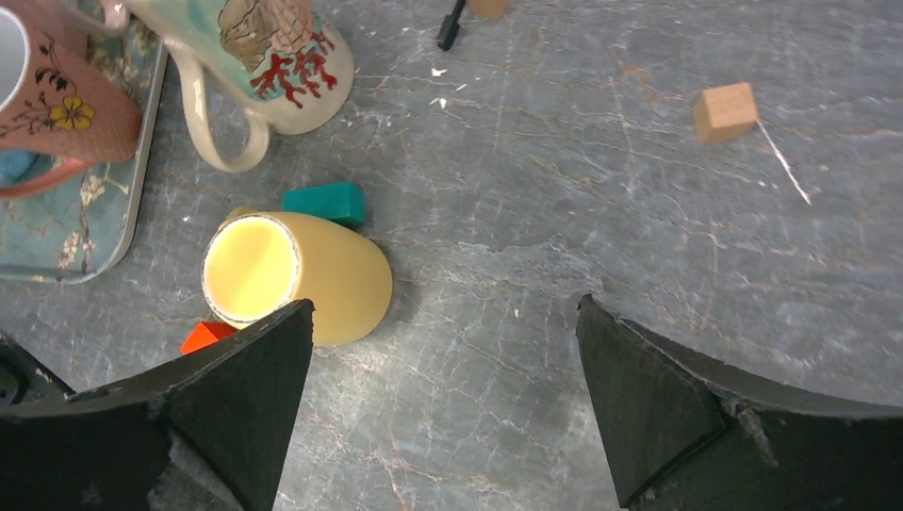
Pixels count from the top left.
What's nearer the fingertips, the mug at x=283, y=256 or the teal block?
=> the mug
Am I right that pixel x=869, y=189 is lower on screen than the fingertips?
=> no
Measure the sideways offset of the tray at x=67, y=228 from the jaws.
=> left: 0.316 meters
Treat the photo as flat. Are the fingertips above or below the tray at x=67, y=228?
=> below
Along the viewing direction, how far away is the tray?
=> 0.380 meters
